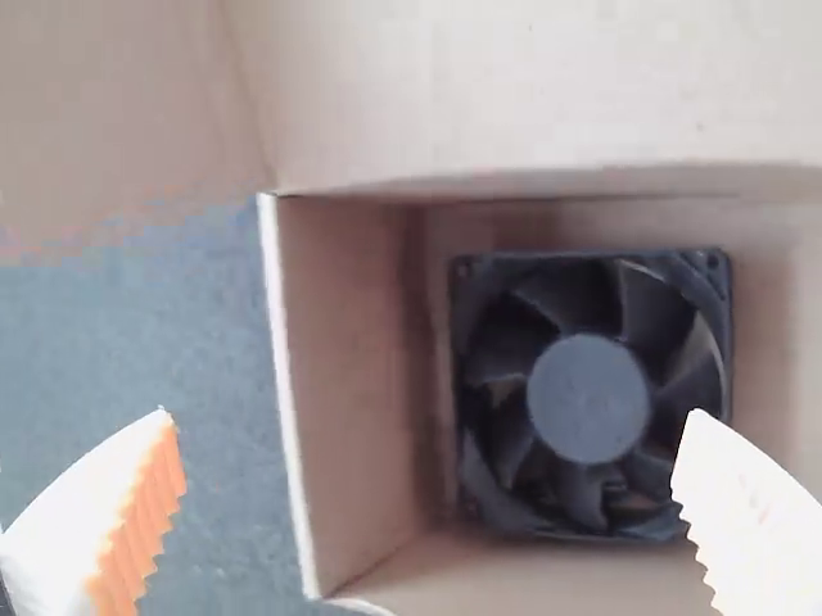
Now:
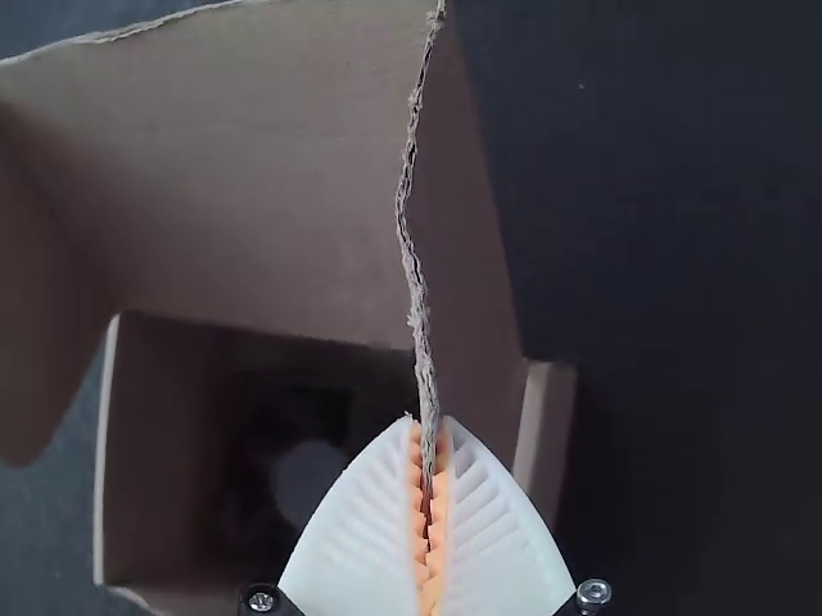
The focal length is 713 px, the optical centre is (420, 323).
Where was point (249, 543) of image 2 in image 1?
[494, 489]
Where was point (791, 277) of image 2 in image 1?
out of view
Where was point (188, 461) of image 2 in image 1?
[396, 396]
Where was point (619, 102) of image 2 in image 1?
out of view
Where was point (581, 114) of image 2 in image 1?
out of view
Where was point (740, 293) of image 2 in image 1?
out of view
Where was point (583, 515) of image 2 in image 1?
out of view
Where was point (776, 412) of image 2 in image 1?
out of view
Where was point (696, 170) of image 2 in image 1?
out of view
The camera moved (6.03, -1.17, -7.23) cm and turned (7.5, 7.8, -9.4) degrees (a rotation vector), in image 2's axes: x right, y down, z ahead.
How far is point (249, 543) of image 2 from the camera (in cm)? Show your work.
Same point in image 1: (494, 489)
Lens distortion: too large to triangulate
Depth by eye: about 30.8 cm
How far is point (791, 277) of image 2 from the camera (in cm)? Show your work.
Same point in image 1: out of view, so can't triangulate
Depth by eye: about 26.4 cm
